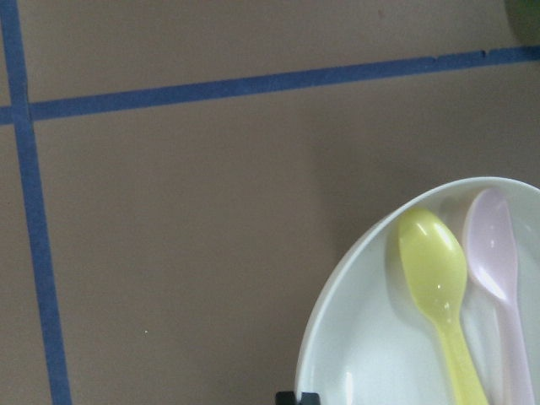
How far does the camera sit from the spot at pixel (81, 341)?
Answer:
8.4 inches
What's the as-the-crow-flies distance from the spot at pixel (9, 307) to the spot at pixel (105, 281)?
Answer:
2.1 inches
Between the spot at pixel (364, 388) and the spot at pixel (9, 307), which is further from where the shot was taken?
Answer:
The spot at pixel (9, 307)
